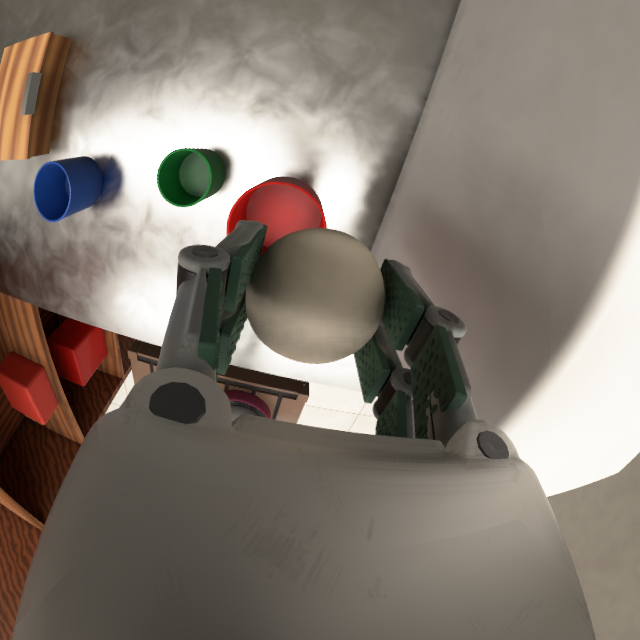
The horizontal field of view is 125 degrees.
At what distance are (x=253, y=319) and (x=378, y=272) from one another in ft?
0.171

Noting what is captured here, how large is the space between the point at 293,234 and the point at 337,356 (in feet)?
0.168

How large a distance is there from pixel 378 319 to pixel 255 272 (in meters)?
0.052

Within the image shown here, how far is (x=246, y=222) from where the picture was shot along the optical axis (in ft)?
0.382

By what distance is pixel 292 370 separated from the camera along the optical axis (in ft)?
1.858

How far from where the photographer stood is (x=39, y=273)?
425 mm

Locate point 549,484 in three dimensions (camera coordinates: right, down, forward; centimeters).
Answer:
(21.3, 15.3, 18.4)

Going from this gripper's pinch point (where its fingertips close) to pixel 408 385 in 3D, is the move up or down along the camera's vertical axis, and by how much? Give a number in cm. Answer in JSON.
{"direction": "down", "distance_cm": 3.2}

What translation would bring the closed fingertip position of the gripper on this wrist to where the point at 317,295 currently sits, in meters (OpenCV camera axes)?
(0.002, -0.002, -0.028)

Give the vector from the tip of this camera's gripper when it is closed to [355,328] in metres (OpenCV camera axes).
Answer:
(0.016, 0.010, -0.020)

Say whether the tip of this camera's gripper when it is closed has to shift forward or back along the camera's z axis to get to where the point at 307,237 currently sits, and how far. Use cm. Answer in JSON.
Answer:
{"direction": "back", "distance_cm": 2.2}

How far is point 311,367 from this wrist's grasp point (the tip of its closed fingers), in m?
0.446

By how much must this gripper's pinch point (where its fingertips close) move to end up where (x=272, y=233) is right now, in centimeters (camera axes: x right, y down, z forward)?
(-6.7, -12.2, 29.1)

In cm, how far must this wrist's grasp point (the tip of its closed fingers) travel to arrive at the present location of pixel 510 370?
10.9

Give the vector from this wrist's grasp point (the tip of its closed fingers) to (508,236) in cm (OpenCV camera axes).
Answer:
(11.9, -4.4, 2.1)

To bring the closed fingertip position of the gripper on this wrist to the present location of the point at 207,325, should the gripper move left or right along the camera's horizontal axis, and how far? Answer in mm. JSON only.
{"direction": "left", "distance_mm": 19}

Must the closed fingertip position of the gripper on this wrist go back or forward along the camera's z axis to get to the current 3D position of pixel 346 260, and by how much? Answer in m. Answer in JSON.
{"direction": "back", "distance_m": 0.025}

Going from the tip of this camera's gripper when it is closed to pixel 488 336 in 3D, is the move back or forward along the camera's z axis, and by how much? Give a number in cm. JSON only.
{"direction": "forward", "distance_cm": 2.6}

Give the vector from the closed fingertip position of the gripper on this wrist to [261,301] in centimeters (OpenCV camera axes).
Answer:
(-1.8, 0.0, -2.2)

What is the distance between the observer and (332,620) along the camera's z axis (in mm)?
18
